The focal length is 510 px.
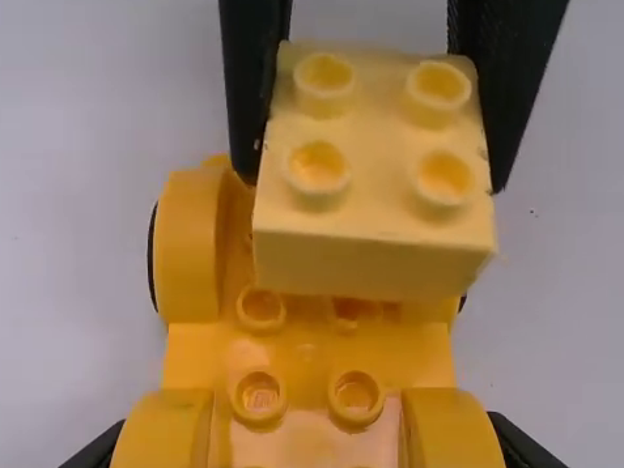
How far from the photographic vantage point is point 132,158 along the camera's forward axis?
5.53 inches

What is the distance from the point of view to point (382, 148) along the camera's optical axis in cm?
7.4

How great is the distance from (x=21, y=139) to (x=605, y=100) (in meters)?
0.171

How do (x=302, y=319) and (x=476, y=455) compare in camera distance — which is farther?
(x=302, y=319)

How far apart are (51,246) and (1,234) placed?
0.014 meters

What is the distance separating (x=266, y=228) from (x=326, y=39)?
0.118m

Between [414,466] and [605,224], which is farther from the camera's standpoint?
[605,224]

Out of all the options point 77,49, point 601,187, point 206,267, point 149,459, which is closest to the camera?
point 149,459

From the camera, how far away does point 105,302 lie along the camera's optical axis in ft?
0.384

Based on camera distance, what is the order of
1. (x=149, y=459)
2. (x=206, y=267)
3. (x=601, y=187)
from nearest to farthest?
(x=149, y=459), (x=206, y=267), (x=601, y=187)

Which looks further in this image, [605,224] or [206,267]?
[605,224]

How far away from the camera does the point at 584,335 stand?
114 mm

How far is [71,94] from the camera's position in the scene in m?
0.154

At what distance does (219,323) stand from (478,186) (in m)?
0.052

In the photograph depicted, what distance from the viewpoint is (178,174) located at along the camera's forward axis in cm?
10.2

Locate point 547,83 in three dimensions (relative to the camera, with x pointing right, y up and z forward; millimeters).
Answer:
(72, 46, 158)

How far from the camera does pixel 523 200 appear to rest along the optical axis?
0.134m

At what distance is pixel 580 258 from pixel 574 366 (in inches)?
1.13

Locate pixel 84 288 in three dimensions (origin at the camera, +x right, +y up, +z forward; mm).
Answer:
(-54, -13, 119)

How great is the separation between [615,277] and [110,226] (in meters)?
0.125

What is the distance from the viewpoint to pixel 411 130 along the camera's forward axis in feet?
0.250

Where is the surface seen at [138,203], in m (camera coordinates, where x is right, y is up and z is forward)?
(-0.045, 0.008, 0.132)

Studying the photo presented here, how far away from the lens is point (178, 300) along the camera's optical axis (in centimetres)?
9.3
